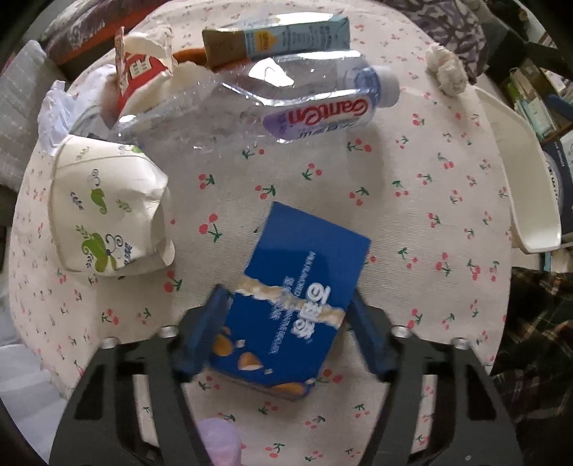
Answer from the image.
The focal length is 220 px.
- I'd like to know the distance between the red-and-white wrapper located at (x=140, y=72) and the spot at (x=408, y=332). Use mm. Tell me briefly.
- Looks like 189mm.
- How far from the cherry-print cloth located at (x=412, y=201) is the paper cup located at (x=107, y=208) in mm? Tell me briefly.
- Looks like 160mm.
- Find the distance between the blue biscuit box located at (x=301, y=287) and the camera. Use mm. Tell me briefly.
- Its depth is about 97mm.
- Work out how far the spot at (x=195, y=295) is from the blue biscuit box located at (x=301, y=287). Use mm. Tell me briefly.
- Close to 57mm.
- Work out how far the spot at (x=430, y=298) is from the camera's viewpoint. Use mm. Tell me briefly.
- Roughly 109mm.
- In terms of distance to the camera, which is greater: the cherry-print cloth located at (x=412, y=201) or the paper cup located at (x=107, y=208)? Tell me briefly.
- The cherry-print cloth.
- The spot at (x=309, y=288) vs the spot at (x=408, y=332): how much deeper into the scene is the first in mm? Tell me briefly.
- 26mm behind.
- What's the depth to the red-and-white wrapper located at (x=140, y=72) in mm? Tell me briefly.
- I'd say 80mm.
